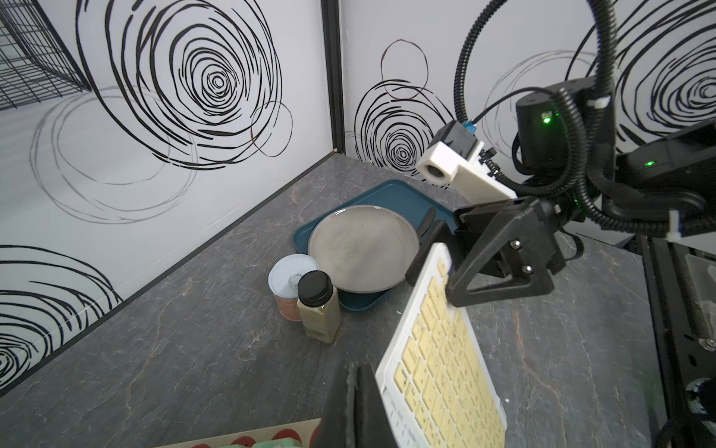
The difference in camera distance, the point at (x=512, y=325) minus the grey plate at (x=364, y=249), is -9.8 centimeters.
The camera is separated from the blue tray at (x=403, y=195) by 59.2 centimeters.
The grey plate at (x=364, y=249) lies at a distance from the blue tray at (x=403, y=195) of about 19.0 centimeters.
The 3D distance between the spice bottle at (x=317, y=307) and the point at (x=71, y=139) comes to 39.6 centimeters.
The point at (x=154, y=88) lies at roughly 39.0 centimeters from the camera.
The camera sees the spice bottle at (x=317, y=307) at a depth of 30.2 centimeters.
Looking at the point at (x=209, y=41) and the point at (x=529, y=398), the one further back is the point at (x=209, y=41).
